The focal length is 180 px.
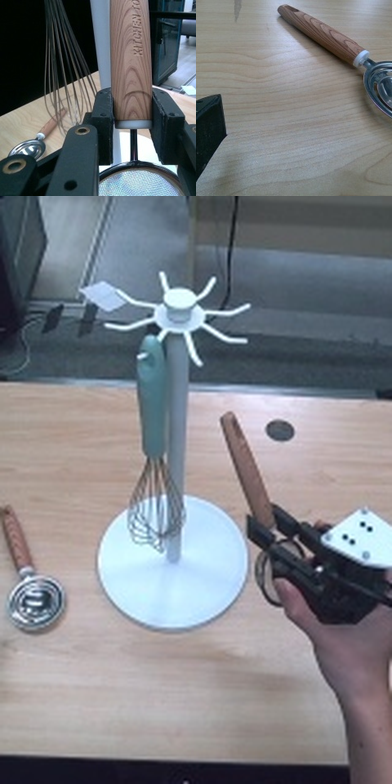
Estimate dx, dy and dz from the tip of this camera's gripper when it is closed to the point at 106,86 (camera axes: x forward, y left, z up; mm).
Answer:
(90, 13, 20)

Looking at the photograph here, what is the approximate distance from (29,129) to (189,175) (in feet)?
1.477

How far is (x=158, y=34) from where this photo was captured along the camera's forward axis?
4.664ft

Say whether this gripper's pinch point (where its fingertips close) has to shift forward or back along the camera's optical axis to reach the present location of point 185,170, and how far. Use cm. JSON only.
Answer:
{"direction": "back", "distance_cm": 4.1}

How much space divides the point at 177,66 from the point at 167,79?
0.431 metres

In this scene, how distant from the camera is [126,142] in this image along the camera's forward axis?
36.7 centimetres

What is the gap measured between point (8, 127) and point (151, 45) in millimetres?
1328

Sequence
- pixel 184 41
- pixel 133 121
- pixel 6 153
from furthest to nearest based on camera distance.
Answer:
pixel 184 41
pixel 6 153
pixel 133 121

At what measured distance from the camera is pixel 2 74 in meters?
1.085

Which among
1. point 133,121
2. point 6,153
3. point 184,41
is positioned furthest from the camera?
point 184,41

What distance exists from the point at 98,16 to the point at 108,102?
4.52 inches

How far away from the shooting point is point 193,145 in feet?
0.197

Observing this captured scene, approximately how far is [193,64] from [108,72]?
2.495 m

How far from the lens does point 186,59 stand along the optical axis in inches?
96.73

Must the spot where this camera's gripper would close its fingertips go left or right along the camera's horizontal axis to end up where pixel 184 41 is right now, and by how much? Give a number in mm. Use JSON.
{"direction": "right", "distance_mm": 1650}

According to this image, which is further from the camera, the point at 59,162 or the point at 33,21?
the point at 33,21

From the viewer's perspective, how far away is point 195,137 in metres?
0.064

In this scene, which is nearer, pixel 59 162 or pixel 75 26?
pixel 59 162

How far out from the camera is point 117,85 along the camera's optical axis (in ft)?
0.316

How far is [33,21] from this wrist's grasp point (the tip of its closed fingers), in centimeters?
116.9

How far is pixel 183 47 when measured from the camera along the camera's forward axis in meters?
2.920

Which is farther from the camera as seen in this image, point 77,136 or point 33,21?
point 33,21

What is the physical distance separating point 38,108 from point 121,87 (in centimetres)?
48.9

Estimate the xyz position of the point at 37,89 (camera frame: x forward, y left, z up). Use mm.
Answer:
(1263, 400, 58)

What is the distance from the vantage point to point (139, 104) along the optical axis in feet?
0.304

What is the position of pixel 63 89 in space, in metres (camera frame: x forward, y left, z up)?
(0.641, 0.118, 0.030)

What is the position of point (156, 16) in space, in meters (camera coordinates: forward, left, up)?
(1.112, -0.380, 0.529)
